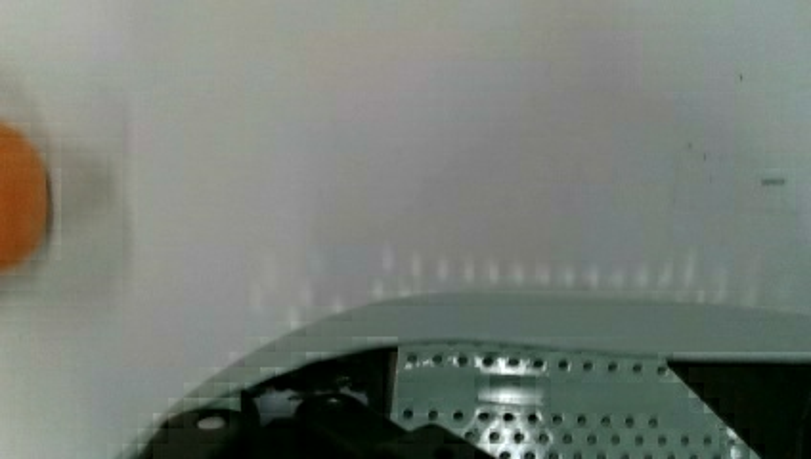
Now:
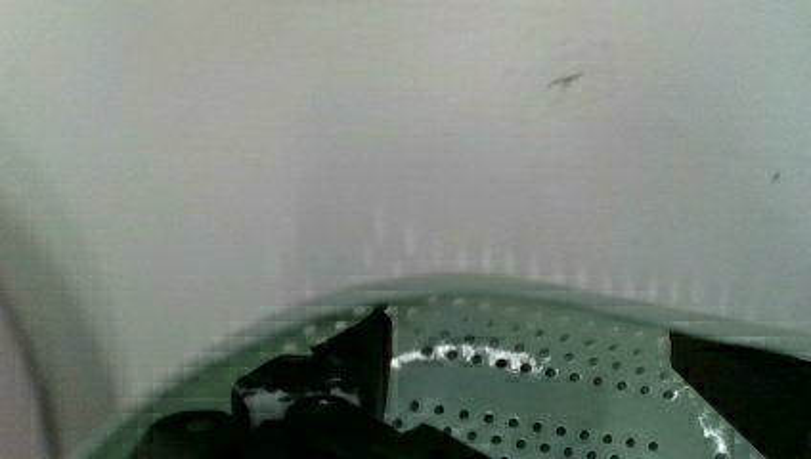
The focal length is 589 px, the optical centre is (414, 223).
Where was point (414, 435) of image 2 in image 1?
on the gripper
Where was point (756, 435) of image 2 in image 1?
on the gripper
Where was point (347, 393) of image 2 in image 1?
on the gripper
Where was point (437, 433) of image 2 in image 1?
on the gripper
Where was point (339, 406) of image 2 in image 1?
on the gripper
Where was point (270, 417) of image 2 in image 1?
on the gripper
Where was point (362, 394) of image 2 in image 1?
on the gripper
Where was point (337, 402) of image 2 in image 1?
on the gripper
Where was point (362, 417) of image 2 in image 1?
on the gripper
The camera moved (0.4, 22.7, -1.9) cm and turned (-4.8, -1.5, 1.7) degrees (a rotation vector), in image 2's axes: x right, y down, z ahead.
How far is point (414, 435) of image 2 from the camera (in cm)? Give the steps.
In image 1: it moves with the camera, so can't triangulate
Depth by eye ≈ 8.5 cm
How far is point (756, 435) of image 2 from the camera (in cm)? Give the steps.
In image 1: it moves with the camera, so can't triangulate
Depth by eye ≈ 13.3 cm
